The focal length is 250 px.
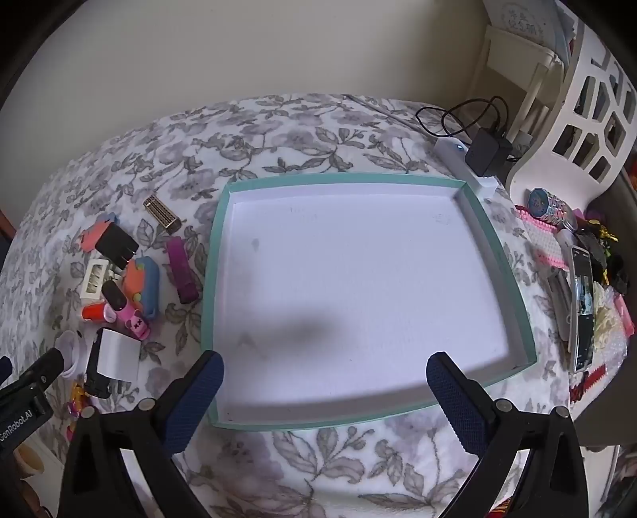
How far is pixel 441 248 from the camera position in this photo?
0.246 m

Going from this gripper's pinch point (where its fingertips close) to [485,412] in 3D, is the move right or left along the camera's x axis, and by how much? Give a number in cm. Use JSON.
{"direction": "right", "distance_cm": 5.2}

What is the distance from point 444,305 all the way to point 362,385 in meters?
0.110

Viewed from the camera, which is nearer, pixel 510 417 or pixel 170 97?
pixel 510 417

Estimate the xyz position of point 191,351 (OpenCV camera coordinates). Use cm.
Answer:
(-11.9, 6.3, 19.2)

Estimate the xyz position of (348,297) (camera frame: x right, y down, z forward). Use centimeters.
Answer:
(2.3, 1.4, 21.7)

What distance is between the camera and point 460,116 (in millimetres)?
450

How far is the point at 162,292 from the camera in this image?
0.706ft

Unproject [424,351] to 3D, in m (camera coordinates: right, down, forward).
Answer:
(0.089, 0.062, 0.198)

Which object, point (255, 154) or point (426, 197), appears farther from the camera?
point (255, 154)

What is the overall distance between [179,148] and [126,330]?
0.310 meters

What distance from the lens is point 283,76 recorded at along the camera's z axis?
0.383 metres

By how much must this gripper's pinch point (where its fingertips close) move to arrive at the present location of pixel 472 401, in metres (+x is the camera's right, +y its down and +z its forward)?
(0.050, 0.004, -0.064)

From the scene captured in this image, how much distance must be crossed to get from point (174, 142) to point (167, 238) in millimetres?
242

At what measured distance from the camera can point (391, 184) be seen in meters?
0.263

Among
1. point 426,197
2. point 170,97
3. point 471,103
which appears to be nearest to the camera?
point 426,197

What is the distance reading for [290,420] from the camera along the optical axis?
0.560ft

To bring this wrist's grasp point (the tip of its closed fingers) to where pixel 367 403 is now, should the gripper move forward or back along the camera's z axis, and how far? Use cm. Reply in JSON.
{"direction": "forward", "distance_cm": 5.0}

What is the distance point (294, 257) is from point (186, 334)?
0.128 m

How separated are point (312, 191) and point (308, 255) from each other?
0.080m

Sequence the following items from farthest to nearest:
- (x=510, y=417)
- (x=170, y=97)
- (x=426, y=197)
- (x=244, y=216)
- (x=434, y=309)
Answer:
(x=170, y=97) > (x=426, y=197) > (x=244, y=216) > (x=434, y=309) > (x=510, y=417)

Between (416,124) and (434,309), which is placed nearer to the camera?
(434,309)

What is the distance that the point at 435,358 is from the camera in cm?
9.5

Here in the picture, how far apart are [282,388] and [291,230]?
15.2 centimetres

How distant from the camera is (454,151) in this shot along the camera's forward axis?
0.296 metres

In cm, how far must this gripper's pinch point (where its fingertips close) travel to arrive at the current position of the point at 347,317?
8.3

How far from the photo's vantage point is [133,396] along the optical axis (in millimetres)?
166
